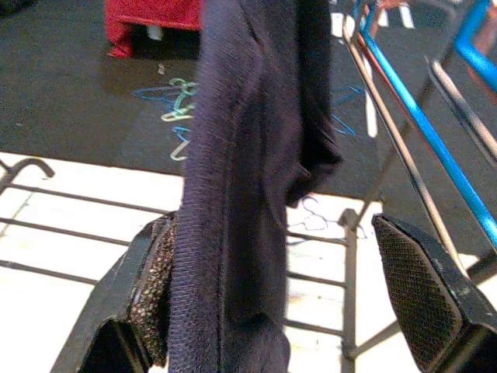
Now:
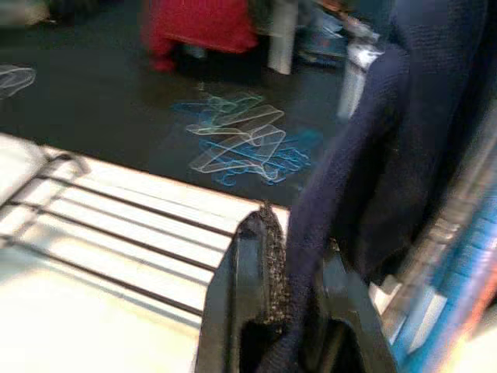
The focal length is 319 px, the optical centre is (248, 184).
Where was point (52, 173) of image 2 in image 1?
[14, 181]
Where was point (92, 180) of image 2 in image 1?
[60, 183]
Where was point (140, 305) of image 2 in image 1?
hidden
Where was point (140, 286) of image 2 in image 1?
hidden
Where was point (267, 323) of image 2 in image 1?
on the gripper
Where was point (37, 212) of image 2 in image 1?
[5, 224]
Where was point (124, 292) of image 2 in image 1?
hidden
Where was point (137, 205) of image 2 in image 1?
[111, 202]
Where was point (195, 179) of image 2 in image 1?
[168, 167]
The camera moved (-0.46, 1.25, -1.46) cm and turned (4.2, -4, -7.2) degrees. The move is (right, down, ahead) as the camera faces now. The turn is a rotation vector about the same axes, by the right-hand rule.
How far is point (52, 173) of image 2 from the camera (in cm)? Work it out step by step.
In image 1: (14, 181)
Lens distortion: small
With the camera's turn undone = (14, 181) rotated by (-4.2, 4, 7.2) degrees = (48, 177)
Shift in x = 48 - 52 = -4 px, too small to triangulate
Depth by eye ~ 104.8 cm
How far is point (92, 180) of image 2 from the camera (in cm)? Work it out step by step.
In image 1: (60, 183)
Lens distortion: small
With the camera's turn undone = (60, 183) rotated by (-4.2, 4, 7.2) degrees = (89, 185)
Shift in y = 185 - 180 = 5 px, too small to triangulate
Depth by eye ~ 102.9 cm
